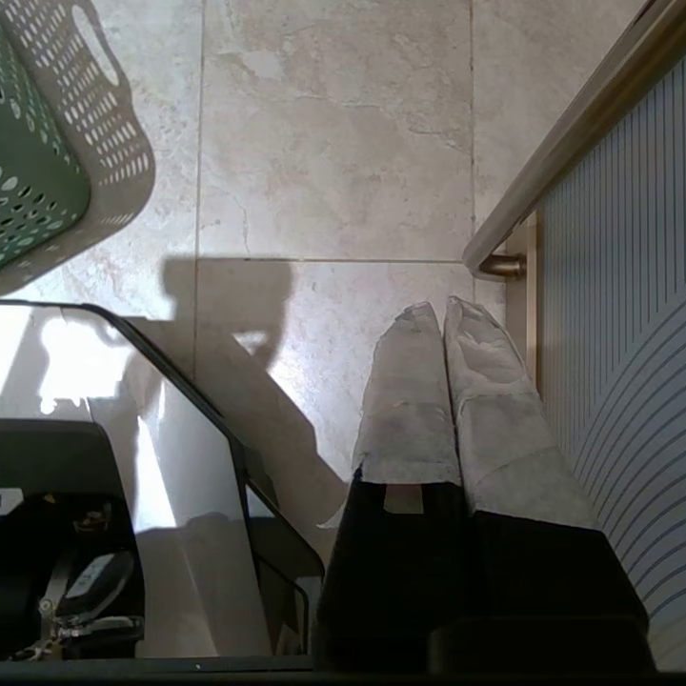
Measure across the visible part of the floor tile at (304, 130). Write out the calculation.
Physical size ≈ 32.3 cm
Edge pixels: (202, 130), (470, 130)
Size in pixels = 470 - 202 = 268 px
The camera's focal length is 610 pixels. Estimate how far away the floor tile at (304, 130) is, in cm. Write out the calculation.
Distance from the camera = focal length * physical size / size in pixels = 610 * 32.3 / 268 = 73.5 cm
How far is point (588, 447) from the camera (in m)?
0.485
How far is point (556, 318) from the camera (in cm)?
57.3
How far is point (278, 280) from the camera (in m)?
0.726
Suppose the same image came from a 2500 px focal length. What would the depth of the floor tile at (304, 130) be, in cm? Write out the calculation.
Distance from the camera = focal length * physical size / size in pixels = 2500 * 32.3 / 268 = 301.3 cm
